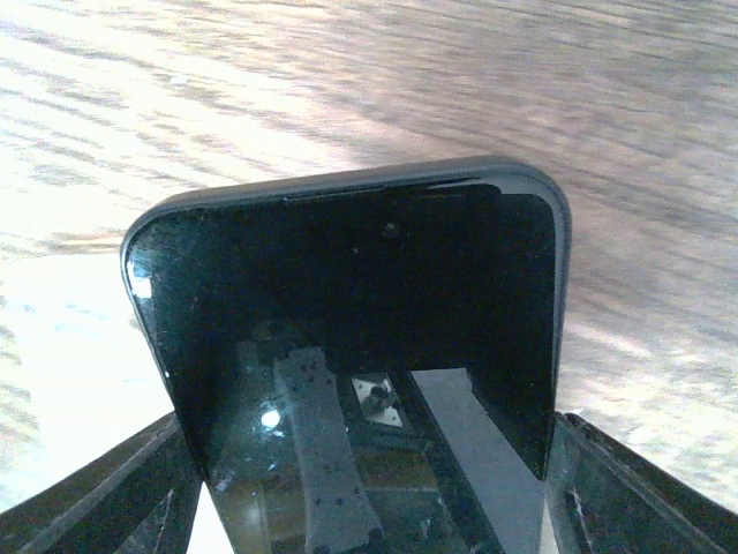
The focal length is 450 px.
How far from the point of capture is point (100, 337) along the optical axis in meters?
0.163

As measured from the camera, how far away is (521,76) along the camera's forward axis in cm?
10.9

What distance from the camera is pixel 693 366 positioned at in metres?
0.116

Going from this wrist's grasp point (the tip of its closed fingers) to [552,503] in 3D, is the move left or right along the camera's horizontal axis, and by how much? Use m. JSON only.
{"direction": "right", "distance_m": 0.034}

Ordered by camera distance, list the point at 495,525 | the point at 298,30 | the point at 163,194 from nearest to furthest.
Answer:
the point at 495,525, the point at 298,30, the point at 163,194

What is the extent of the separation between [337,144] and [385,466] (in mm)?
83

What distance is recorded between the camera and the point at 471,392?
0.085 m

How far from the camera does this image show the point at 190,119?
0.437 feet

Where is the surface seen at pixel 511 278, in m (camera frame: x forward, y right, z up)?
(0.078, 0.025, 0.000)

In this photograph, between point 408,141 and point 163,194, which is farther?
point 163,194

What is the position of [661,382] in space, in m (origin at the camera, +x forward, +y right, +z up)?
(0.119, 0.079, -0.028)

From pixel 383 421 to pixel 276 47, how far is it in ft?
0.331

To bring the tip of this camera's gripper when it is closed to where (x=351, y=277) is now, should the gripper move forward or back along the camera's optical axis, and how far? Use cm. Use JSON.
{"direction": "back", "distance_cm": 1.7}

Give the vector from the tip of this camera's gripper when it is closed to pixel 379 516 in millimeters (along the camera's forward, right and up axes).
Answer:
(0, 1, -17)

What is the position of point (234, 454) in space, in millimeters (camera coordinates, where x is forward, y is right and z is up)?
(89, -26, -35)

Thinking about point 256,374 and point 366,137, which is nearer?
point 256,374

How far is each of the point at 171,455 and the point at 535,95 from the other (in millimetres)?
110

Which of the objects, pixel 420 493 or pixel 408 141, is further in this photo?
pixel 408 141

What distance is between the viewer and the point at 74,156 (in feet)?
0.481

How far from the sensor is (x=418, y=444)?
0.090 meters

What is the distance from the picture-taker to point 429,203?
7.5 centimetres

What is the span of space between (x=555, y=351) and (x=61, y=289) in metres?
0.166

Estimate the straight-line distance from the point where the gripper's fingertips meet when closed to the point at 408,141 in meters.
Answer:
0.075

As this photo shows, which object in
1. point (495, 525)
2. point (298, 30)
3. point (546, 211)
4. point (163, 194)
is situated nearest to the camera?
point (546, 211)

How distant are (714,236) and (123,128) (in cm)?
16.7

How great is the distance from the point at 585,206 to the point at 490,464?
2.64 inches

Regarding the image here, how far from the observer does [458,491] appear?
9.4cm
